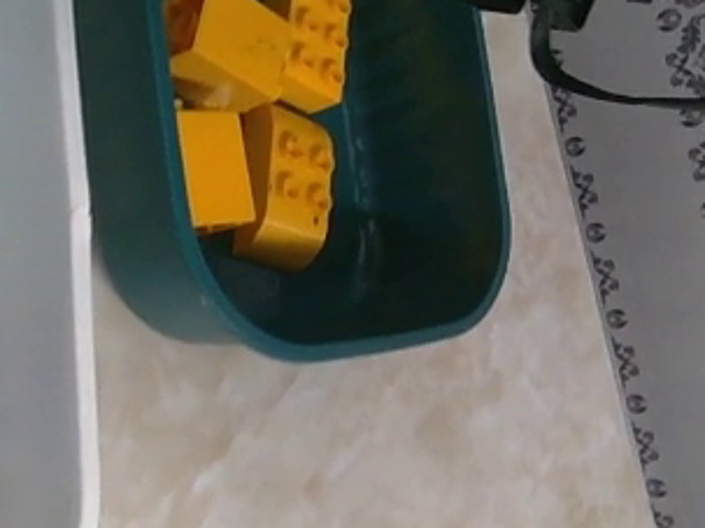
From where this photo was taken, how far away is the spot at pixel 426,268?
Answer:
About 38.0 centimetres from the camera.
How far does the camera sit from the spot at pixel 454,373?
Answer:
Approximately 44.0 centimetres.
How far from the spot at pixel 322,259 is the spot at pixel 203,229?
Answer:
7.6 centimetres
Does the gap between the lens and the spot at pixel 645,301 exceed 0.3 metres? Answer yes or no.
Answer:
Yes
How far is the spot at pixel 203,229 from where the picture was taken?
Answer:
Approximately 31.5 centimetres.
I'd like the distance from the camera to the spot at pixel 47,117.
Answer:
Somewhere near 23.3 centimetres.
